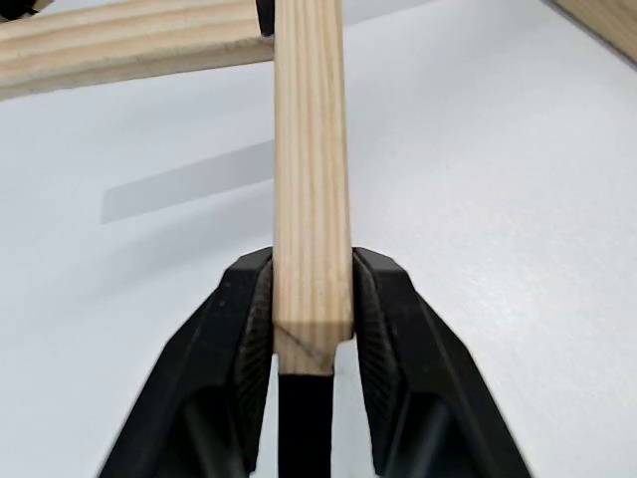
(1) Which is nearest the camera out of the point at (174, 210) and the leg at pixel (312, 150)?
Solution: The leg at pixel (312, 150).
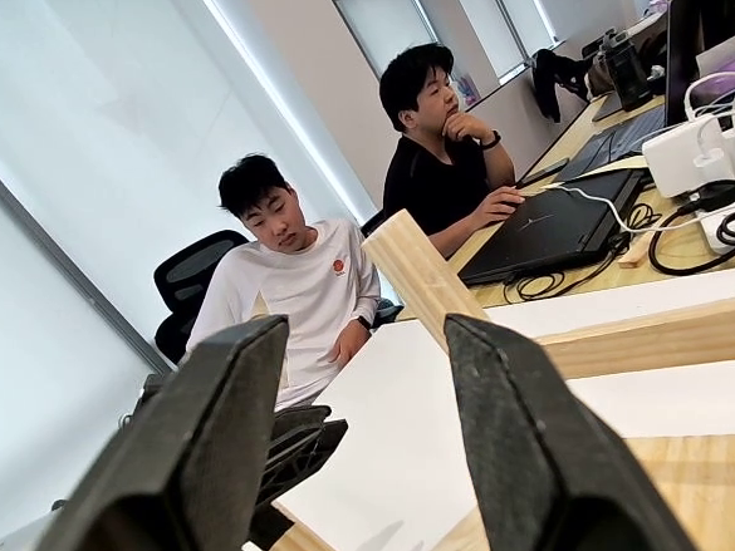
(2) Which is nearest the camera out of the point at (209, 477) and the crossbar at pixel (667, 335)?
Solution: The point at (209, 477).
